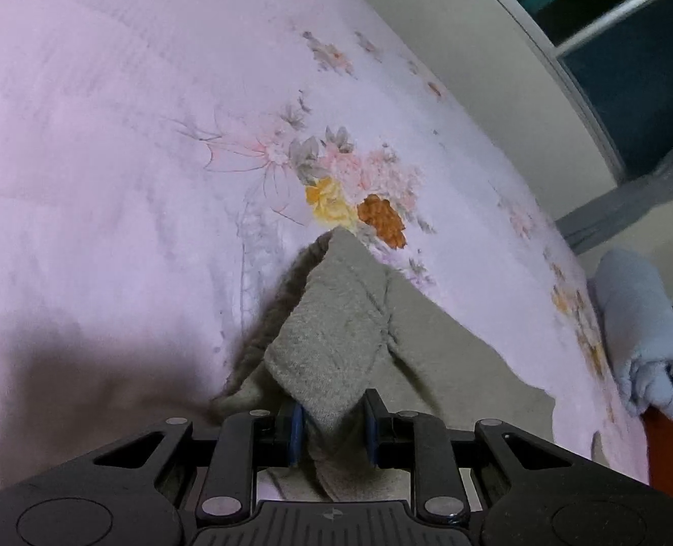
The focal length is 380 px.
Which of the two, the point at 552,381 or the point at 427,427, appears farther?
the point at 552,381

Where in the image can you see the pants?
(333, 330)

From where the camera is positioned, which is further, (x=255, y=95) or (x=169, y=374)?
(x=255, y=95)

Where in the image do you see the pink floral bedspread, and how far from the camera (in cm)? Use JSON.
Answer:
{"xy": [104, 157], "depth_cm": 16.6}

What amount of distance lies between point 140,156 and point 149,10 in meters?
0.195

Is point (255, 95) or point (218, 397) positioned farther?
point (255, 95)

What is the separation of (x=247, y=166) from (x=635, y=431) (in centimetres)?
151.7

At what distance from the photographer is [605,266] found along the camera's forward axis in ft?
4.035

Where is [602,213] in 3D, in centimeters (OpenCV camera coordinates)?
(132.7, -33.0, 154.5)

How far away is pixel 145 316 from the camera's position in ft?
0.484

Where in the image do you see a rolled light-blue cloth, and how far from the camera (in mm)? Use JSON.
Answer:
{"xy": [647, 340], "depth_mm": 863}

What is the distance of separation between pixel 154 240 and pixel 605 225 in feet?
6.624

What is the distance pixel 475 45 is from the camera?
1325 millimetres

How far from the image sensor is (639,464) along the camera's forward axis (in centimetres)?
86.6

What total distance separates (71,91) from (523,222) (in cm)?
86.9

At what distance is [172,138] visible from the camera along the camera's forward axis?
0.209m

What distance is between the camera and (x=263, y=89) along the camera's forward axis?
1.033ft

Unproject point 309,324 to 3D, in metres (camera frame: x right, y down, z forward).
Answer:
(-0.012, 0.022, 0.162)

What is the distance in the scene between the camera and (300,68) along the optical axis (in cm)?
38.9

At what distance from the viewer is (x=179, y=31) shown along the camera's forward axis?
0.269 m
